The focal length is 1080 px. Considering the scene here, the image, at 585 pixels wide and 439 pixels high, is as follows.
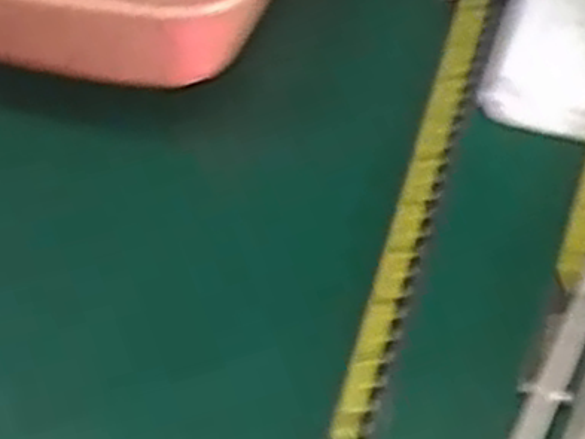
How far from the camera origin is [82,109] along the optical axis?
0.49 meters

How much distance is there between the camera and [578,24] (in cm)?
51.0

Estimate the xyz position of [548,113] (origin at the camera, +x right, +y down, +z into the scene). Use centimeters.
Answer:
(11.5, -4.8, 48.2)

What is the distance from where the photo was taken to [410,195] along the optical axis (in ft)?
1.48

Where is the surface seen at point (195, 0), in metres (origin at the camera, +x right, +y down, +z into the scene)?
(-0.037, -0.084, 0.409)

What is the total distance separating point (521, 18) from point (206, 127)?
16.1cm

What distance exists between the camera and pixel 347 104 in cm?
50.5

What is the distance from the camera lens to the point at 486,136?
0.47m

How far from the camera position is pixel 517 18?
1.685 ft

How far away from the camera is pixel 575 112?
1.583ft

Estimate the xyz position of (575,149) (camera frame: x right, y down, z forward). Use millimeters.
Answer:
(125, -31, 475)

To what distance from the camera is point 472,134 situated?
472 mm

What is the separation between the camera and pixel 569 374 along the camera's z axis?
40.1cm
